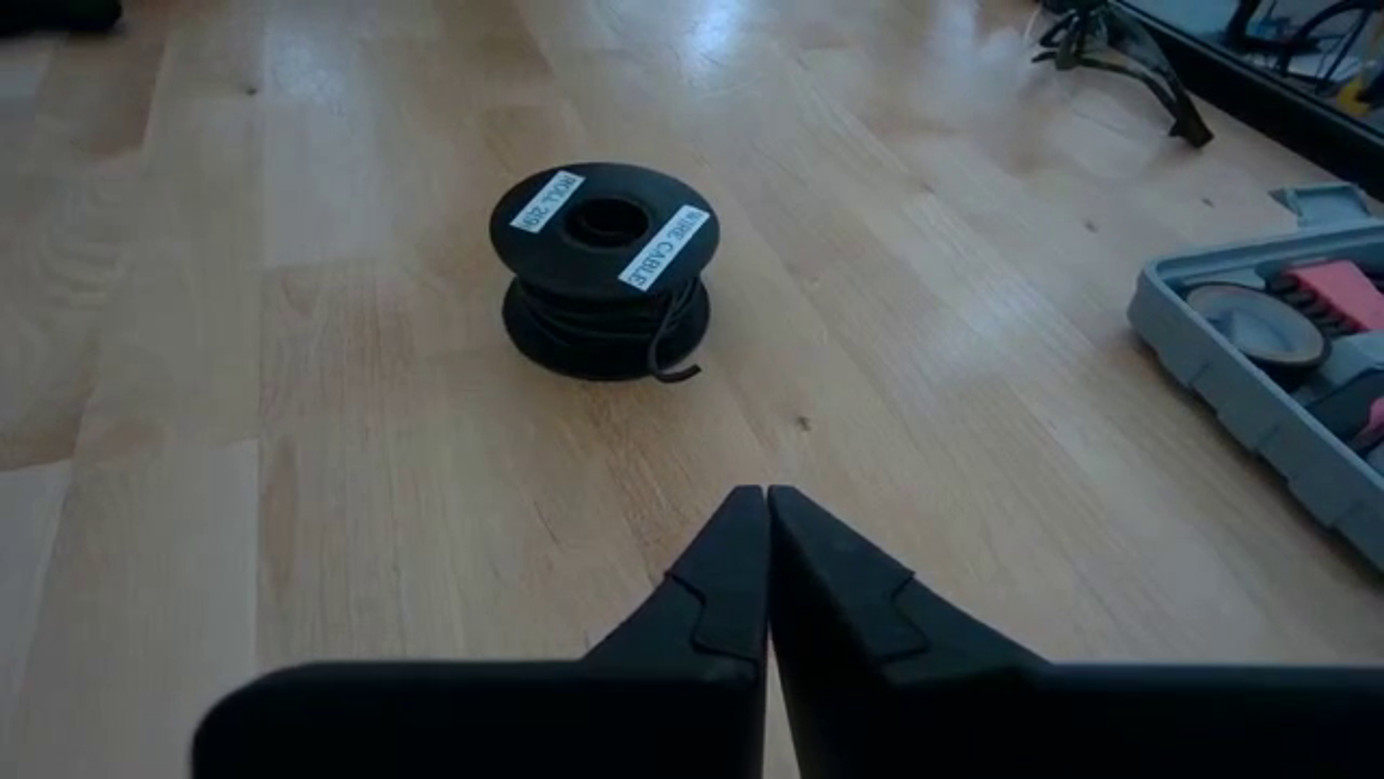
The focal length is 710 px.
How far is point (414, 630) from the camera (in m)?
0.16
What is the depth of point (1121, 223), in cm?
29.6
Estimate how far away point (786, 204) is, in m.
0.28
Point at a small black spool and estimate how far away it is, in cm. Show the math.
Position in the image: (602, 228)
Endpoints: (512, 268), (700, 274)
Size in the image = sqrt((700 - 512)**2 + (274 - 268)**2) = 188 px
Actual size ~ 5.2 cm
Distance from the camera = focal length * actual size / size in the image = 710 * 5.2 / 188 = 19.6 cm
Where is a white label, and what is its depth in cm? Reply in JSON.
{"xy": [656, 258], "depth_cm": 19.9}
